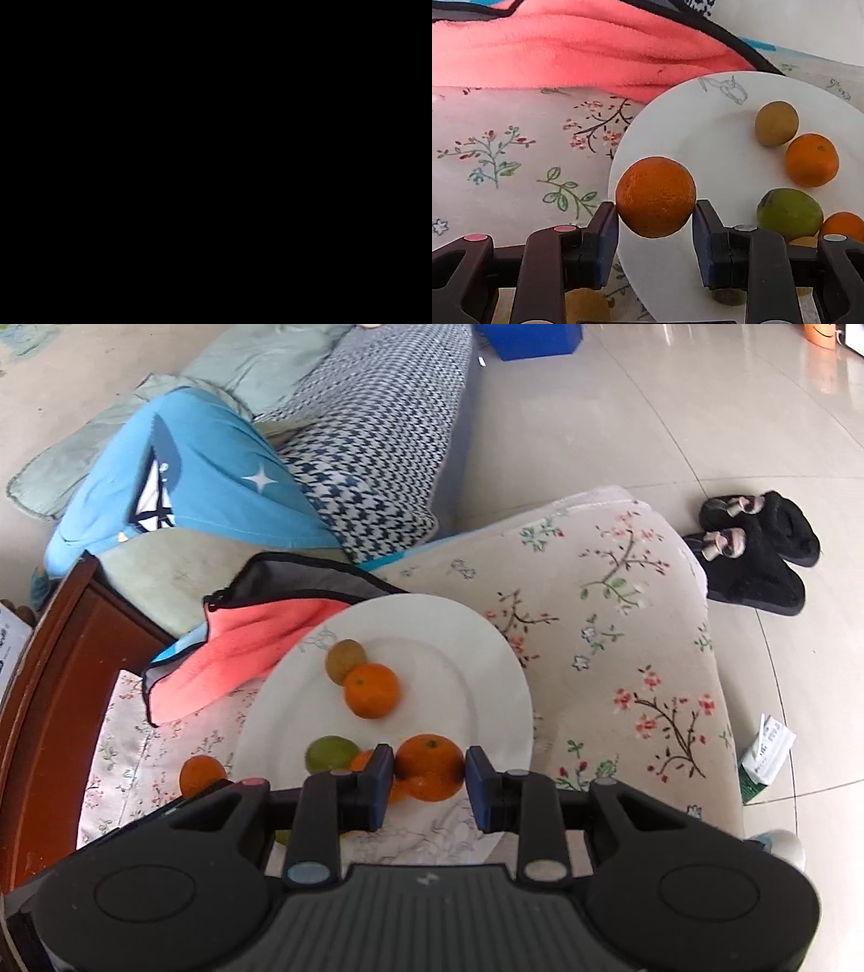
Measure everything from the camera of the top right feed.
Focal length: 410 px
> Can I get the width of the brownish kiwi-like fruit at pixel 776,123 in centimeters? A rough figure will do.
3 cm
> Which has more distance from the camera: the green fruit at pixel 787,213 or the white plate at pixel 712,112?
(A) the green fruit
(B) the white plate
B
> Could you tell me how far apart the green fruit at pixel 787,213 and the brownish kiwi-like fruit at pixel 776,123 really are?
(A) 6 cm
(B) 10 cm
A
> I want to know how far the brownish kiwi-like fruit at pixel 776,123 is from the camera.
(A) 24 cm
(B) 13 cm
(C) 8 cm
A
